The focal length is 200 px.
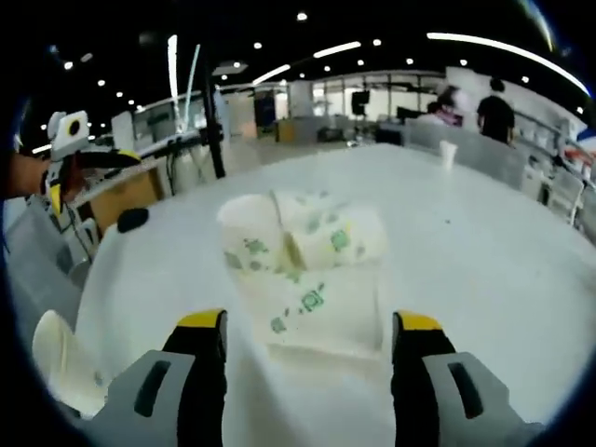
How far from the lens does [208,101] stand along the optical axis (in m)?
0.473

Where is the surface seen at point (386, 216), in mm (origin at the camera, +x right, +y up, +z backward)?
(121, 16, -290)

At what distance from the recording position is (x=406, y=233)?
9.88 inches

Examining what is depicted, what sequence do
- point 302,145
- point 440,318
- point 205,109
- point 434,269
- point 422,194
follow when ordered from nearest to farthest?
1. point 440,318
2. point 434,269
3. point 422,194
4. point 205,109
5. point 302,145

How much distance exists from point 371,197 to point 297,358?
0.977ft

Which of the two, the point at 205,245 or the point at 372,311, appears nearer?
the point at 372,311

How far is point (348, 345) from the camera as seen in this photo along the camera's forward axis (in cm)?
13.2

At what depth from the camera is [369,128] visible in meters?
4.878

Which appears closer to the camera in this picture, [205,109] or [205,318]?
[205,318]

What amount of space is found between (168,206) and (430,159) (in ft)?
2.936

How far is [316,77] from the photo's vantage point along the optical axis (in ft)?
15.354

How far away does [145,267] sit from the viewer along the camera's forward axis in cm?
20.7

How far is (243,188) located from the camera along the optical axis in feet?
1.384

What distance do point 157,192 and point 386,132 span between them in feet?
14.234

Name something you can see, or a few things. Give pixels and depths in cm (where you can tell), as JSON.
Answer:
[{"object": "paper cups", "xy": [303, 256], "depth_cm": 16.0}, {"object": "white table", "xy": [484, 242]}]

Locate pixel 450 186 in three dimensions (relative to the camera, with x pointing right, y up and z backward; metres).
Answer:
(0.364, 0.103, -0.403)

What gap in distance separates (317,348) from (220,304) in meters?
0.100

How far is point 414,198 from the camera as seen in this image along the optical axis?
0.344 m
